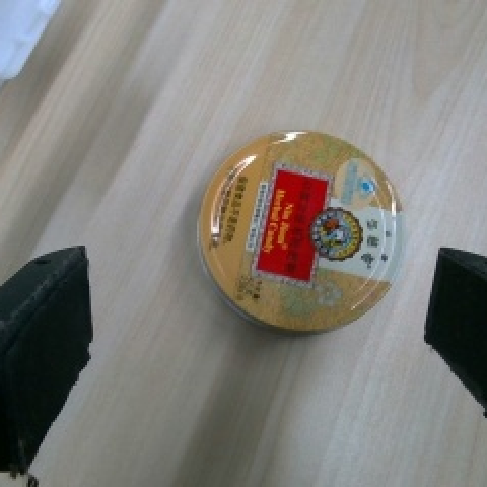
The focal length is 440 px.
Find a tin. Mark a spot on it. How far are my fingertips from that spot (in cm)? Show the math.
Where the fingertips would meet: pixel (258, 273), depth ≈ 11.4 cm
Tin: pixel (301, 232), depth ≈ 14.9 cm
Ahead = object depth − fingertip depth = 14.9 − 11.4 = 3.5 cm
Right of the fingertips ≈ 1.7 cm
Down from the fingertips ≈ -1.1 cm
Straight-line distance = √(ahead² + right² + down²) = √(3.5² + 1.7² + (-1.1)²) = 4.0 cm
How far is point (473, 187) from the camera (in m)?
0.179
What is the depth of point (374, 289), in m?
0.145
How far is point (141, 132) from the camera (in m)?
0.181
